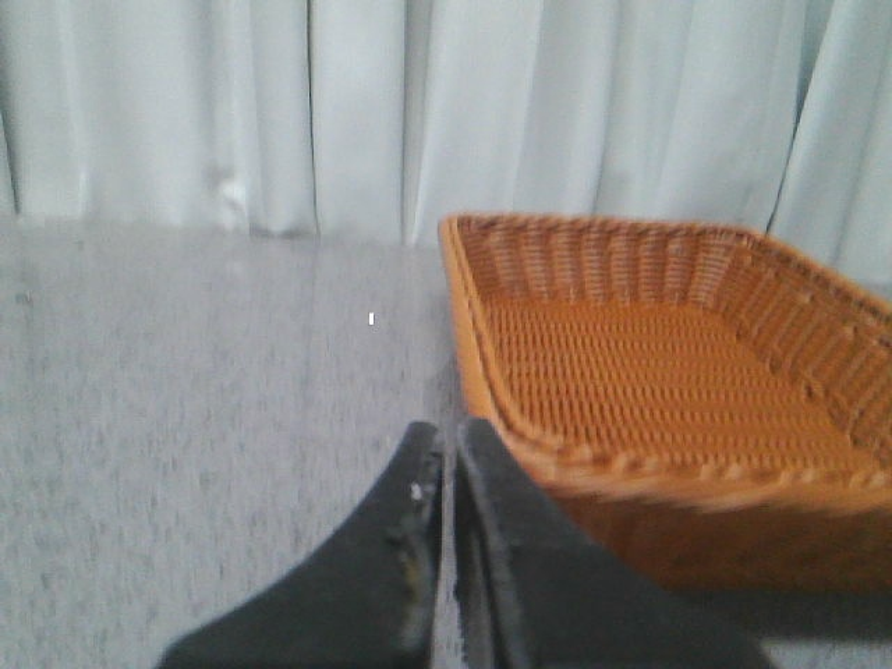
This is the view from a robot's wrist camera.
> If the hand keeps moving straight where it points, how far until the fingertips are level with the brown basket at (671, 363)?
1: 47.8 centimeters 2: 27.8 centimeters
2
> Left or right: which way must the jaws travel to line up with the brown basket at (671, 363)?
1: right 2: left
1
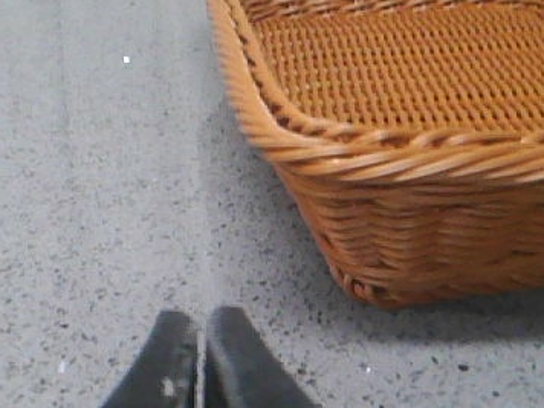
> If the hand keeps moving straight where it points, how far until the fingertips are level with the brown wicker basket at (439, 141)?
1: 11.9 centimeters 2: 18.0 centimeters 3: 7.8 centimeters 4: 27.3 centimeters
3
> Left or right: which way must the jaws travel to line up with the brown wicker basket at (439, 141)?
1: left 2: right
2
